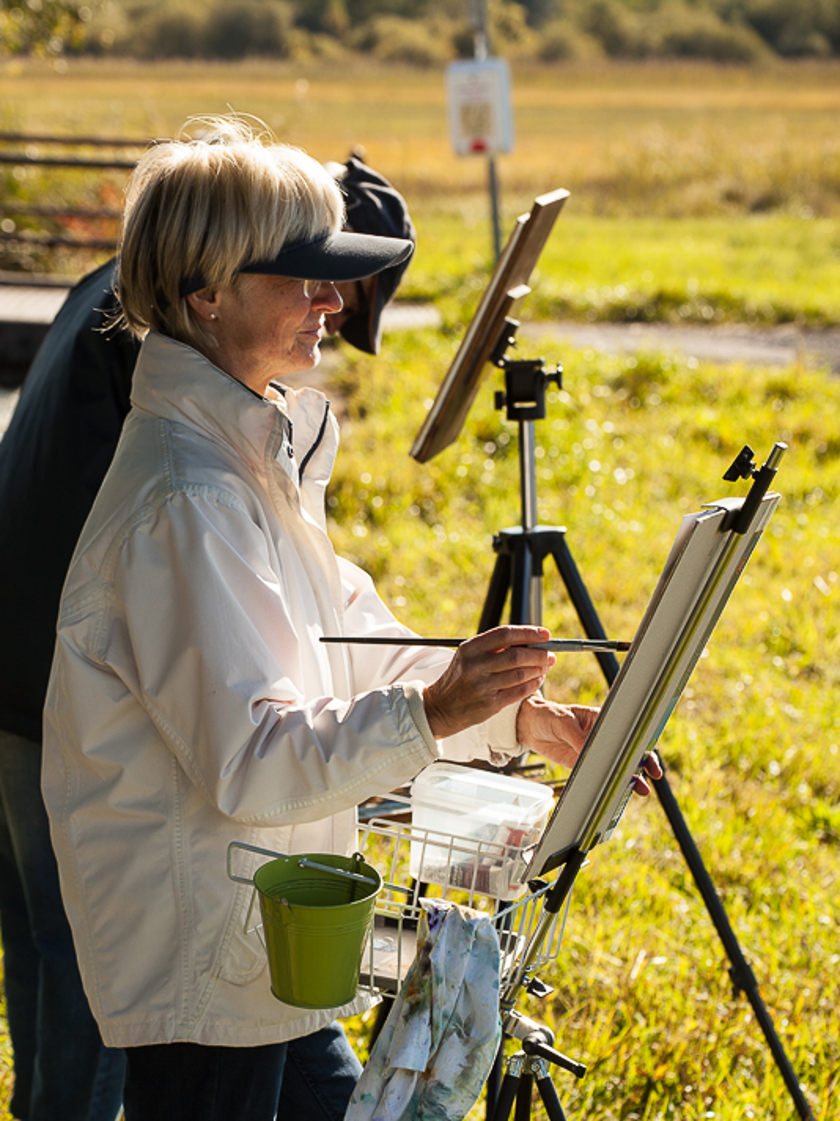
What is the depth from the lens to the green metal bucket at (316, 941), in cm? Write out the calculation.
Edges: (322, 855), (322, 1009)
True size across the line of sight ~ 15.6 cm
Size in pixels = 1009 - 855 = 154 px
Focal length ~ 4170 px
Depth = focal length * true size / size in pixels = 4170 * 15.6 / 154 = 422.4 cm
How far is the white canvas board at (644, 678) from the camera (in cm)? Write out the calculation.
Edges: (737, 499), (551, 868)
True size across the line of sight ~ 41.2 cm
Size in pixels = sqrt((737 - 551)**2 + (868 - 499)**2) = 413 px
Depth = focal length * true size / size in pixels = 4170 * 41.2 / 413 = 416.0 cm
